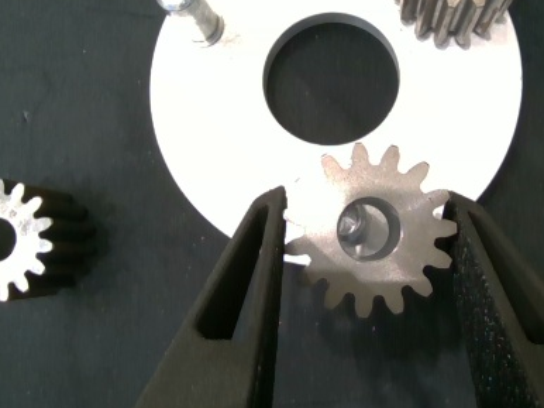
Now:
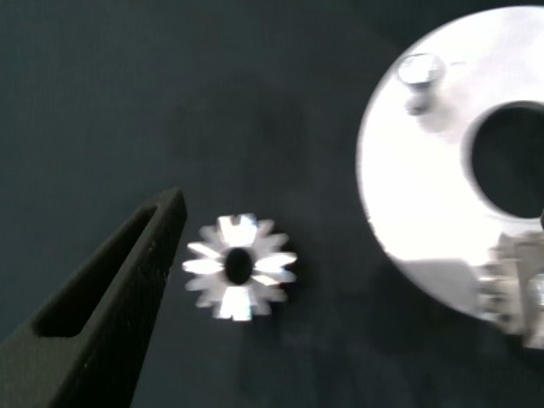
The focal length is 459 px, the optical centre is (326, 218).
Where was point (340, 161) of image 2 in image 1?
[129, 109]
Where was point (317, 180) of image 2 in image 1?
[106, 133]
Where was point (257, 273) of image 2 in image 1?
[18, 245]
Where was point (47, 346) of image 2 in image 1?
on the gripper
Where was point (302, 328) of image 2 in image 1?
[102, 303]
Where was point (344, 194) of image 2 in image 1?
[136, 145]
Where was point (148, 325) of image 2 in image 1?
on the gripper
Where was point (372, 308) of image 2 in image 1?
[177, 271]
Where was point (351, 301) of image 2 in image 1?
[153, 266]
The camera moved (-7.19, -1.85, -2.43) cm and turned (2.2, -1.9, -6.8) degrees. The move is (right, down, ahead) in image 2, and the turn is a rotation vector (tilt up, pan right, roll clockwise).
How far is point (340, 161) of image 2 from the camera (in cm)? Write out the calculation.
Same point in image 1: (129, 109)
Lens distortion: small
Without the rotation = (129, 109) rotated by (-2.2, 1.9, 6.8) degrees = (161, 108)
Parallax in x = 161 - 340 = -179 px
Pixels from centre = 161 - 326 = -165 px
Depth = (focal length * move right - pixels from centre * move ahead) / parallax = (459 * (-7.19) - (-165) * (-2.43)) / (-179) = (-3300.21 - 400.95) / (-179) = -3701.16 / (-179) = 20.7 cm
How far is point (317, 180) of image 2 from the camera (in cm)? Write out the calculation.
Same point in image 1: (106, 133)
Lens distortion: small
Without the rotation = (106, 133) rotated by (-2.2, 1.9, 6.8) degrees = (136, 128)
Parallax in x = 136 - 317 = -181 px
Pixels from centre = 136 - 326 = -190 px
Depth = (focal length * move right - pixels from centre * move ahead) / parallax = (459 * (-7.19) - (-190) * (-2.43)) / (-181) = (-3300.21 - 461.7) / (-181) = -3761.91 / (-181) = 20.8 cm
